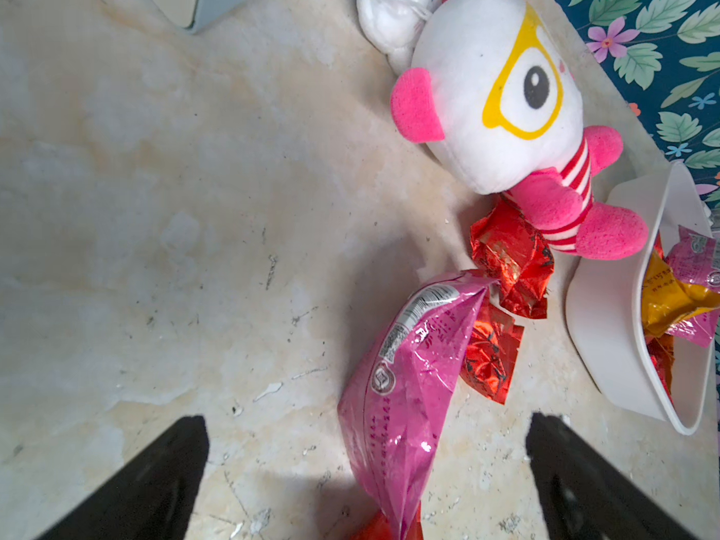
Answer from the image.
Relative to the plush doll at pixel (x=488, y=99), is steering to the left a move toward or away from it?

away from

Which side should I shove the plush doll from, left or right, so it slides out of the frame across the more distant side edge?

right

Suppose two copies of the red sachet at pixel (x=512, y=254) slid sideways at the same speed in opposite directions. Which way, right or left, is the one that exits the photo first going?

right

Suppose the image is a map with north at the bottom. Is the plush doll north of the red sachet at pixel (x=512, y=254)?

no

